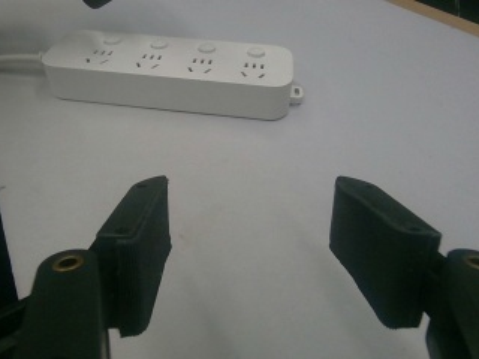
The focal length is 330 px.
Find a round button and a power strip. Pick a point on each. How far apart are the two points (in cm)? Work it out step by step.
Round button: at (256, 53), depth ~ 27.1 cm
Power strip: at (216, 78), depth ~ 24.5 cm
Offset in the image plane ~ 4.5 cm
Depth offset = 27.1 - 24.5 = 2.6 cm
Total distance = sqrt(offset in the image plane**2 + depth offset**2) = sqrt(4.5**2 + 2.6**2) = 5.2 cm
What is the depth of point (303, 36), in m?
0.369
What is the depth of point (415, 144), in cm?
24.7
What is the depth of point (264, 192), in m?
0.210
